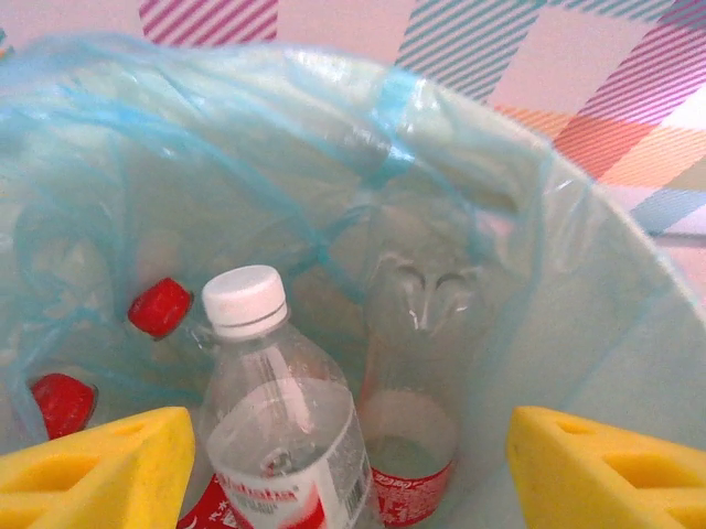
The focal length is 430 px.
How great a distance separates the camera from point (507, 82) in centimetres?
34.3

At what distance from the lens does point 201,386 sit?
25.6cm

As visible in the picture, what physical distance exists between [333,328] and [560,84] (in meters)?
0.269

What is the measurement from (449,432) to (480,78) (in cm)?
26.4

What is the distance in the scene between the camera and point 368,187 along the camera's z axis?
208mm

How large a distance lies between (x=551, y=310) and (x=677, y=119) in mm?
344

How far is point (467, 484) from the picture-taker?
0.238 metres

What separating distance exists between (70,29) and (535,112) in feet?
1.179

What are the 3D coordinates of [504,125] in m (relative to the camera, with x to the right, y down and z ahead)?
(0.059, -0.053, 0.162)

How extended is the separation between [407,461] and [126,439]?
0.634 ft

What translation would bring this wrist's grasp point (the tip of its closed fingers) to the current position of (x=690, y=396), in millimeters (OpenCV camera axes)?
(108, 6, 43)

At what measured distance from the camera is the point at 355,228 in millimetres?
235

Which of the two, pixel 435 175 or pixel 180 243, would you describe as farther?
pixel 180 243

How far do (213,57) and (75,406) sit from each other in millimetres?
153

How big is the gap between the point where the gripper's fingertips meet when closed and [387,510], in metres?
0.184

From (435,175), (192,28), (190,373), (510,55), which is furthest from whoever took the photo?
(510,55)

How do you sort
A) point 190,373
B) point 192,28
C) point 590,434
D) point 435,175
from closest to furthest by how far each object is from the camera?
point 590,434
point 435,175
point 190,373
point 192,28

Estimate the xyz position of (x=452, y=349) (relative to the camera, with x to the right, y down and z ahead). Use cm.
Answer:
(5.6, 4.4, 22.7)

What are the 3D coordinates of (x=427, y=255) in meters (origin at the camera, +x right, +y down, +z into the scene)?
(0.041, -0.006, 0.221)

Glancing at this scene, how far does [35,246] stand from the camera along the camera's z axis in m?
0.149

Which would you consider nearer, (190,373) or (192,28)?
(190,373)

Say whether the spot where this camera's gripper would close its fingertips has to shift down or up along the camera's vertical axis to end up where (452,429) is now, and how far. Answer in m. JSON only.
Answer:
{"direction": "down", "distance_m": 0.057}

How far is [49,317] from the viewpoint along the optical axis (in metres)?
0.171

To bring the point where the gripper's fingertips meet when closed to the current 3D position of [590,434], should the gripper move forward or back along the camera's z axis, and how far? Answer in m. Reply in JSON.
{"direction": "back", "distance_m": 0.018}

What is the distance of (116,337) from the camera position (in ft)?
0.711

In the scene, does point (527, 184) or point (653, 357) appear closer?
point (653, 357)

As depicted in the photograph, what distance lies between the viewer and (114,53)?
0.132m
